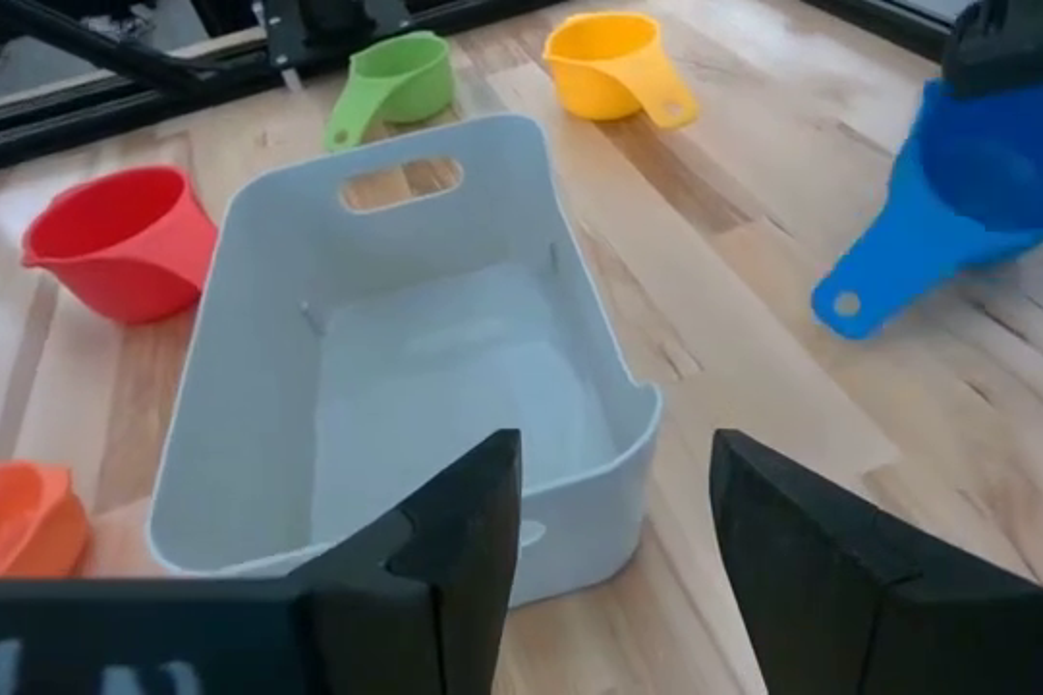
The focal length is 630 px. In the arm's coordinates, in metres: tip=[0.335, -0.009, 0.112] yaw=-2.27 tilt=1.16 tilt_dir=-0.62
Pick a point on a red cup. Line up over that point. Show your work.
Red cup: pixel (124, 263)
Going straight down, the gripper lands at: (668, 687)
Error right in the image ≈ -0.248 m
Error up in the image ≈ 0.187 m
Image right, in the arm's axes = (cos(yaw), sin(yaw)) = (cos(-2.27), sin(-2.27)) = (-0.644, -0.765)
Image up, in the arm's axes = (-sin(yaw), cos(yaw)) = (0.765, -0.644)
Move = error right · image right + error up · image up = -0.248 · (-0.644, -0.765) + 0.187 · (0.765, -0.644) = (0.303, 0.069) m
Target = tip + move = (0.335, -0.009) + (0.303, 0.069) = (0.638, 0.060) m
Distance to move = √(0.303² + 0.069²) = 0.311 m
Lined up before moving (within 0.02 m)? 0.311 ≥ 0.02, so no
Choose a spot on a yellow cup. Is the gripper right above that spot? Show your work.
Yellow cup: pixel (615, 74)
Going straight down, the gripper lands at: (668, 687)
Error right in the image ≈ 0.007 m (measured in the arm's xy plane; from this camera angle, the point appears left of the landing spot)
Error up in the image ≈ 0.327 m
Image right, in the arm's axes = (cos(yaw), sin(yaw)) = (cos(-2.27), sin(-2.27)) = (-0.644, -0.765)
Image up, in the arm's axes = (-sin(yaw), cos(yaw)) = (0.765, -0.644)
Move = error right · image right + error up · image up = 0.007 · (-0.644, -0.765) + 0.327 · (0.765, -0.644) = (0.246, -0.216) m
Target = tip + move = (0.335, -0.009) + (0.246, -0.216) = (0.581, -0.225) m
Distance to move = √(0.246² + (-0.216)²) = 0.327 m
Lined up (within 0.02 m)? 0.327 ≥ 0.02, so no
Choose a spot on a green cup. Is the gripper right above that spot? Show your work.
Green cup: pixel (400, 78)
Going straight down, the gripper lands at: (668, 687)
Error right in the image ≈ -0.139 m
Error up in the image ≈ 0.375 m
Image right, in the arm's axes = (cos(yaw), sin(yaw)) = (cos(-2.27), sin(-2.27)) = (-0.644, -0.765)
Image up, in the arm's axes = (-sin(yaw), cos(yaw)) = (0.765, -0.644)
Move = error right · image right + error up · image up = -0.139 · (-0.644, -0.765) + 0.375 · (0.765, -0.644) = (0.376, -0.135) m
Target = tip + move = (0.335, -0.009) + (0.376, -0.135) = (0.711, -0.144) m
Distance to move = √(0.376² + (-0.135)²) = 0.400 m
Lined up (within 0.02 m)? 0.400 ≥ 0.02, so no
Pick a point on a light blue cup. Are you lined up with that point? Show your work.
Light blue cup: pixel (1009, 165)
Going straight down, the gripper lands at: (668, 687)
Error right in the image ≈ 0.175 m
Error up in the image ≈ 0.193 m
Image right, in the arm's axes = (cos(yaw), sin(yaw)) = (cos(-2.27), sin(-2.27)) = (-0.644, -0.765)
Image up, in the arm's axes = (-sin(yaw), cos(yaw)) = (0.765, -0.644)
Move = error right · image right + error up · image up = 0.175 · (-0.644, -0.765) + 0.193 · (0.765, -0.644) = (0.035, -0.258) m
Target = tip + move = (0.335, -0.009) + (0.035, -0.258) = (0.370, -0.267) m
Distance to move = √(0.035² + (-0.258)²) = 0.260 m
Lined up (within 0.02 m)? 0.260 ≥ 0.02, so no
